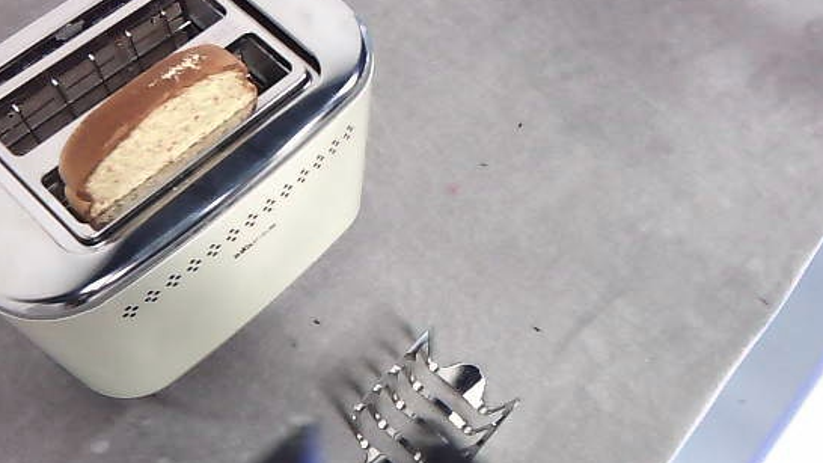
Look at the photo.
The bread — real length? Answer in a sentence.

It's about 10.4 centimetres long.

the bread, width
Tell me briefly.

4.1 centimetres wide.

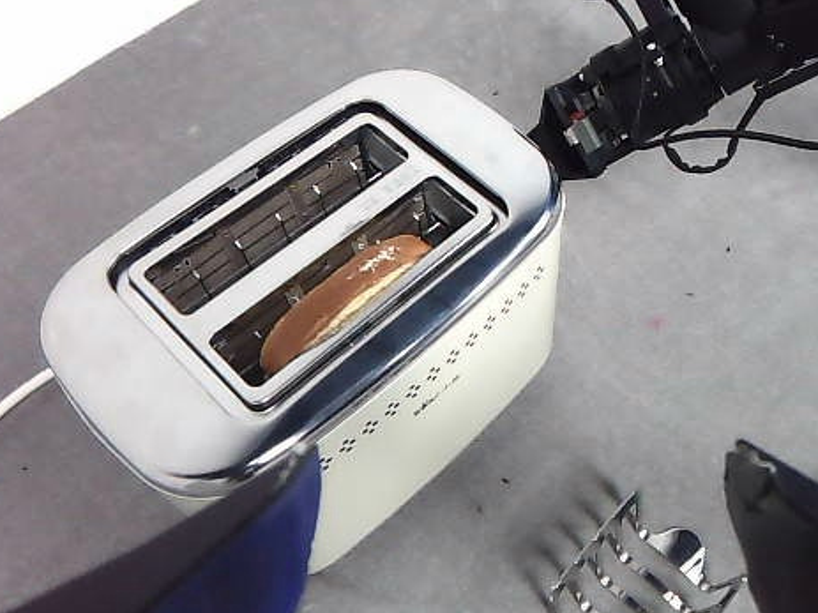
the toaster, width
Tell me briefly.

24.8 centimetres wide.

